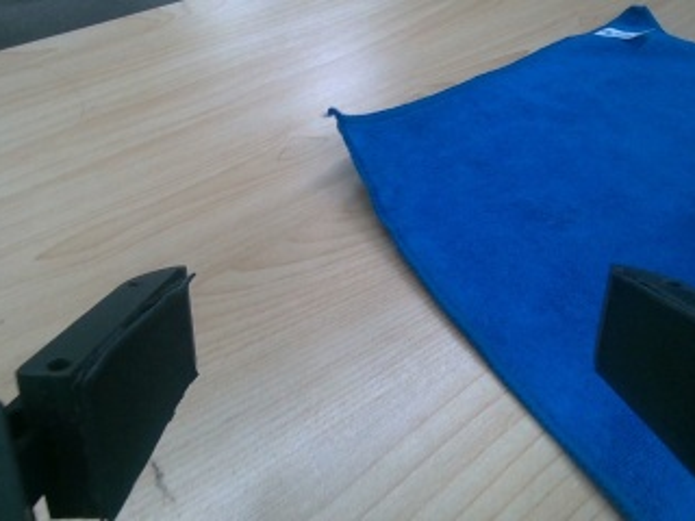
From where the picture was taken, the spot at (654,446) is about 18 centimeters away.
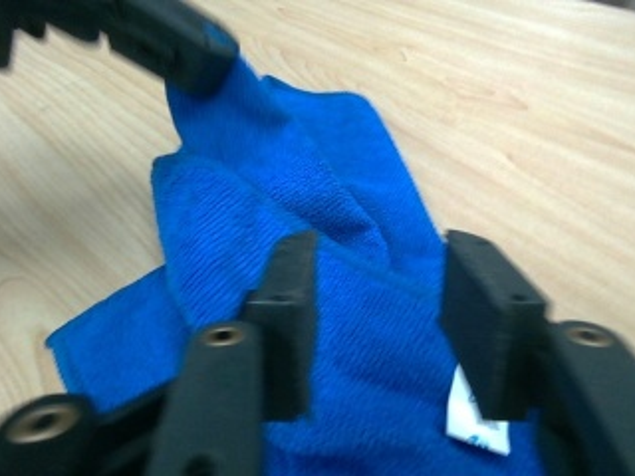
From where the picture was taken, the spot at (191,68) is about 16 centimeters away.
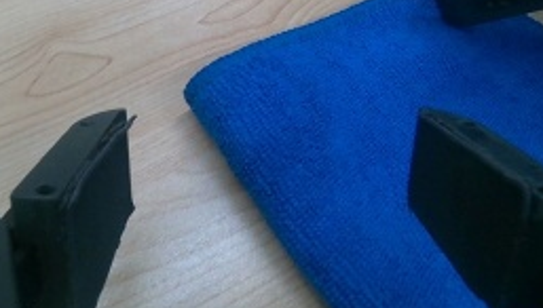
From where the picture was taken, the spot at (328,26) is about 17 centimeters away.
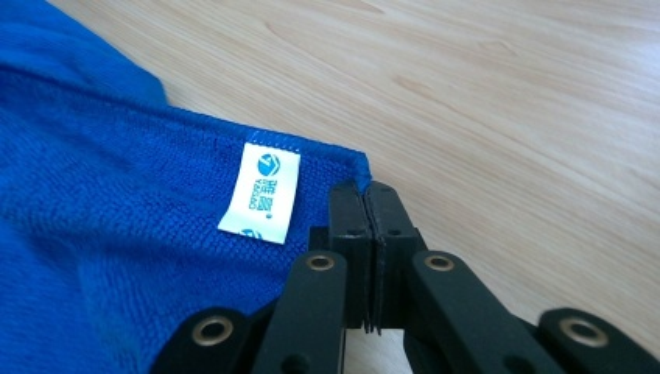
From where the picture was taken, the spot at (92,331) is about 9 centimeters away.
